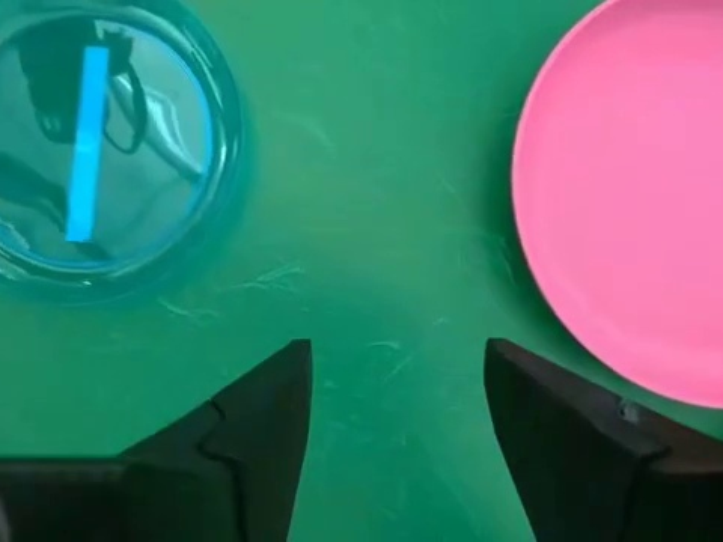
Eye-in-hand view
A straight line from the spot at [505, 313] to the magenta plate at pixel [687, 197] would be 103 millimeters long.
The depth of the cyan plate at pixel [70, 143] is 228 millimeters.
From where the picture was taken, the magenta plate at pixel [687, 197] is about 233 millimeters away.
The vector from the cyan plate at pixel [70, 143] to the spot at [139, 77] has a length of 46 millimeters.
From where the picture was taken, the spot at [139, 77] is about 232 millimeters away.
